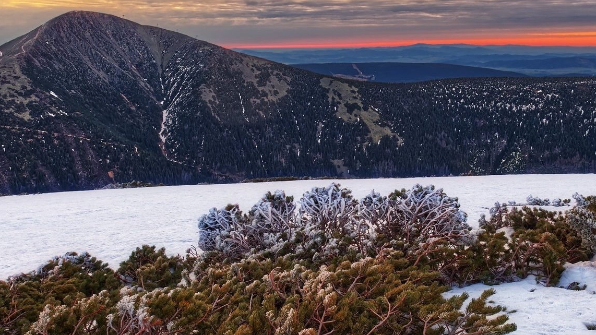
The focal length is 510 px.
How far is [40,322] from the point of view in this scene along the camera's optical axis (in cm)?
380

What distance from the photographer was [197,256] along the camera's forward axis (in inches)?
309

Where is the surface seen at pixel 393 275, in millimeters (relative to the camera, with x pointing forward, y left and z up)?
(4803, -933, -1062)

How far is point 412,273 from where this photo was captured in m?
5.25

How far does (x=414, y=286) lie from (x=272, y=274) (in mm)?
1376

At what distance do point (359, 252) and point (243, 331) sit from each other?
135 inches

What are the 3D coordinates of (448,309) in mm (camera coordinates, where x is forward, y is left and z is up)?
(3920, -1213, -1148)

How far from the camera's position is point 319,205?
859 cm

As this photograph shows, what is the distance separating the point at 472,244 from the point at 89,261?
562 centimetres

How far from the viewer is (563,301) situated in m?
5.14

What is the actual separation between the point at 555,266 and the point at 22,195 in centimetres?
1935

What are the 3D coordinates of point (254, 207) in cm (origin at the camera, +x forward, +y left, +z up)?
(831, 68, -68)

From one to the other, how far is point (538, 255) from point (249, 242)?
411 centimetres

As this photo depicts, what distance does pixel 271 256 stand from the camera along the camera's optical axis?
21.9 feet

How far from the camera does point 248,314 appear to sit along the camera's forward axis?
4.10 meters

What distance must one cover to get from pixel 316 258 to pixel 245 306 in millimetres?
2123

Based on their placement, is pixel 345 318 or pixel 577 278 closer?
pixel 345 318

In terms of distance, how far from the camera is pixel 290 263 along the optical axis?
596 cm

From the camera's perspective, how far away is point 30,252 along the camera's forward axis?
32.0 feet

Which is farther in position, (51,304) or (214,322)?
(51,304)

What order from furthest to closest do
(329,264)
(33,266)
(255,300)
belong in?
(33,266), (329,264), (255,300)

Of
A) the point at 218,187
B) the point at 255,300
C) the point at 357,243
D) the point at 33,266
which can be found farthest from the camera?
the point at 218,187
